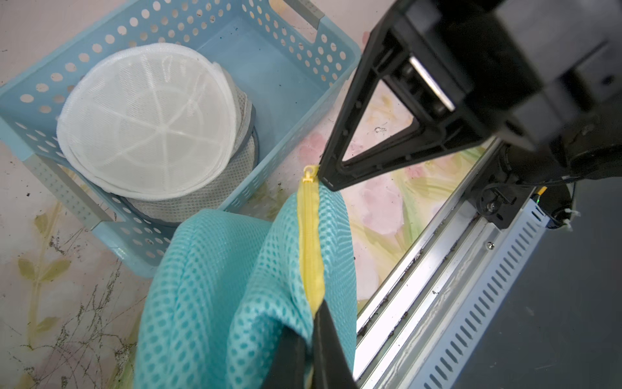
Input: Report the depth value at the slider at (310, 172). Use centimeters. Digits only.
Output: 14.0
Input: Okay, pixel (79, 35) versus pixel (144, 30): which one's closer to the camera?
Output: pixel (79, 35)
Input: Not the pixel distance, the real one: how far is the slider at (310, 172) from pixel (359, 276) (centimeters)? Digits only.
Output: 18.9
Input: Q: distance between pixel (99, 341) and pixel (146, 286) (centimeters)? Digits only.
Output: 6.2
